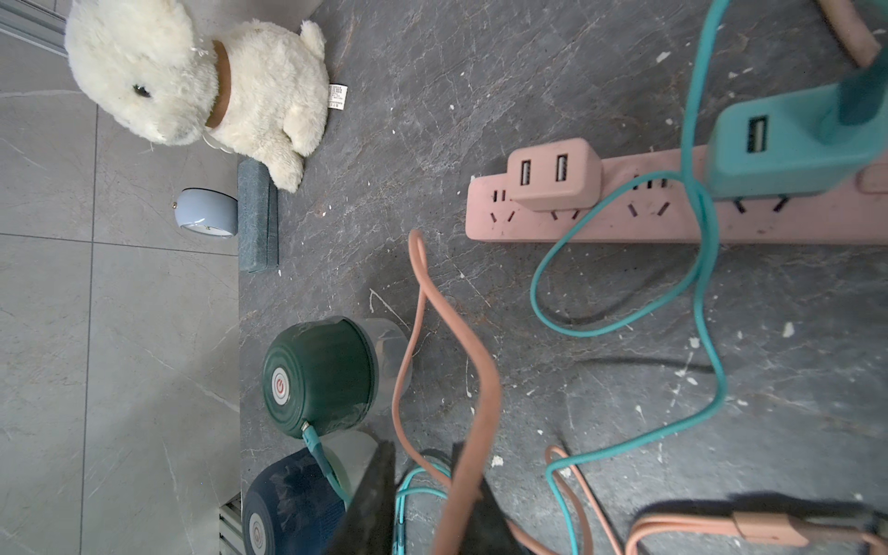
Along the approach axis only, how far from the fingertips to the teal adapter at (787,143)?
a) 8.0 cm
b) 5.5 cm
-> b)
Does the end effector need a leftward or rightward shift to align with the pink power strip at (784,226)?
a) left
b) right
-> b)
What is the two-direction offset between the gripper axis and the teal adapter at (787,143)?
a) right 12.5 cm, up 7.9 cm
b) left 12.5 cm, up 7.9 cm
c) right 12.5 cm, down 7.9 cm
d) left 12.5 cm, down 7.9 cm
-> a)
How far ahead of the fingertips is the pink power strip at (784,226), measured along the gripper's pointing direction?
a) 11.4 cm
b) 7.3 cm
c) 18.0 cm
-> b)
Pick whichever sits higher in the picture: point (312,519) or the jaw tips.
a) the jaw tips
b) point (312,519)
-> a)
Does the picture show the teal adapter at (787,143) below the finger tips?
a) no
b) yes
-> a)
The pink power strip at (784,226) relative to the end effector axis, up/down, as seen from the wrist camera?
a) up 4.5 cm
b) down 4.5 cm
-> a)
